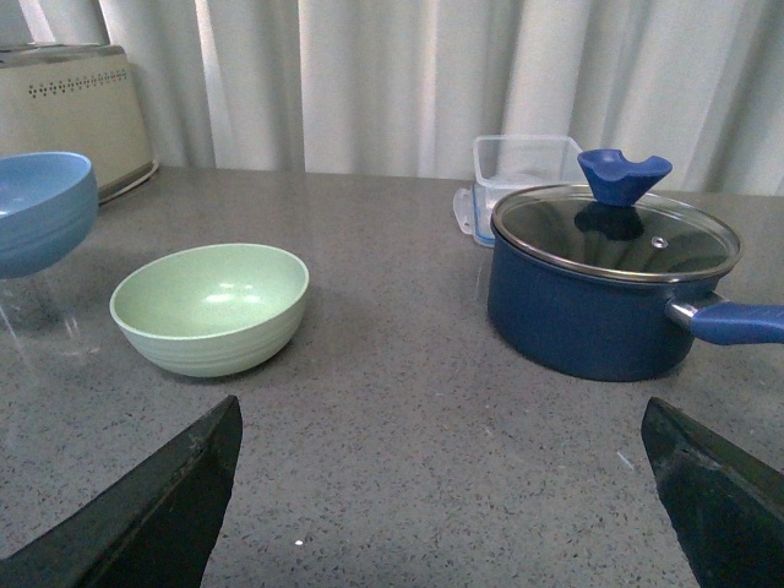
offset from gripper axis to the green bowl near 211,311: 15.9 centimetres to the left, 14.1 centimetres down
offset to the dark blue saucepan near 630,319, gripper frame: 14.6 centimetres to the right, 9.9 centimetres down, 19.2 centimetres forward
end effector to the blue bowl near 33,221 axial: 22.9 centimetres
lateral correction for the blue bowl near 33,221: left
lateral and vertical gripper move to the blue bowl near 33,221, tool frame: 24.9 centimetres to the left, 4.6 centimetres down
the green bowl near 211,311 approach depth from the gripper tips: 26.9 centimetres
